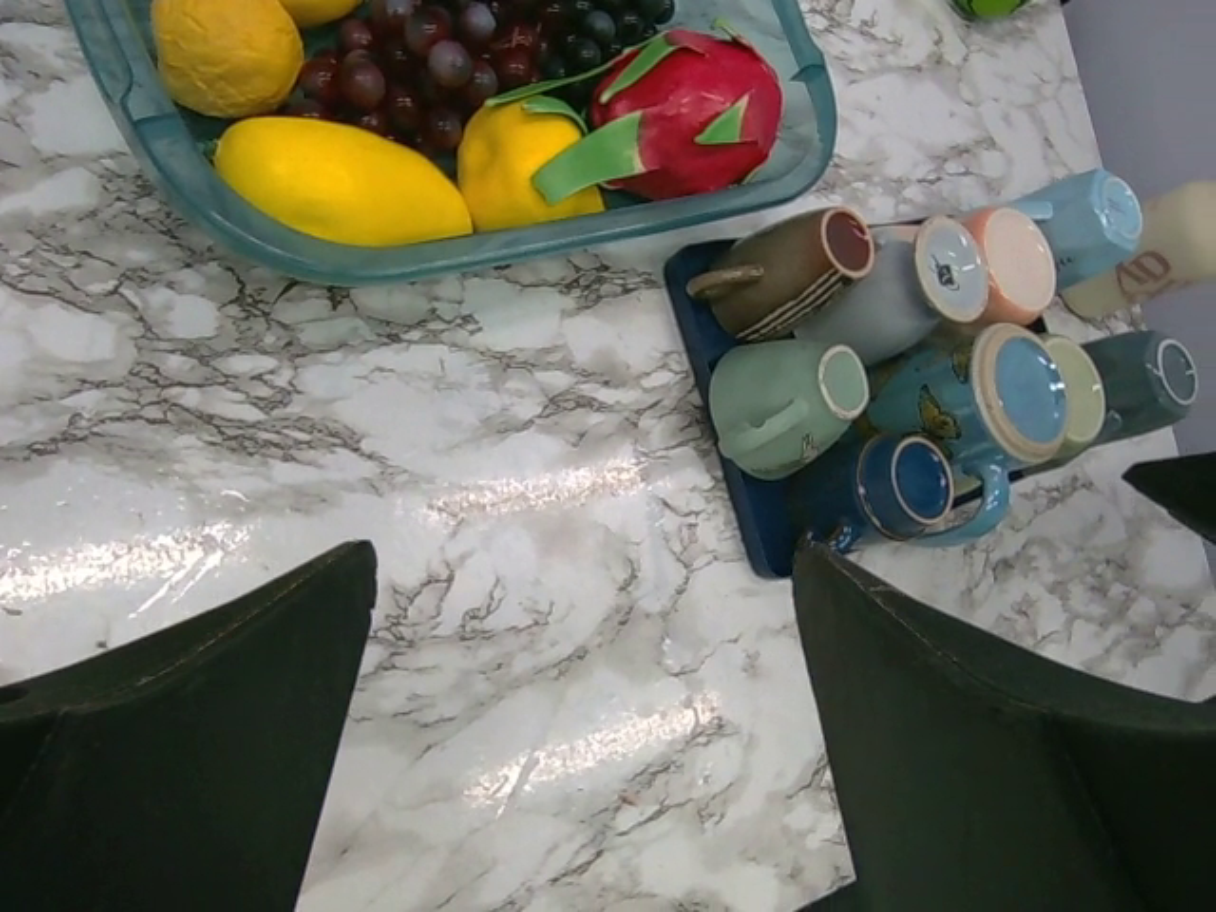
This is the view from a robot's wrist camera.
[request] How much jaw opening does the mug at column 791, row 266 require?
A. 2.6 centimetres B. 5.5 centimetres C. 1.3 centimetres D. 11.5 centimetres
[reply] B
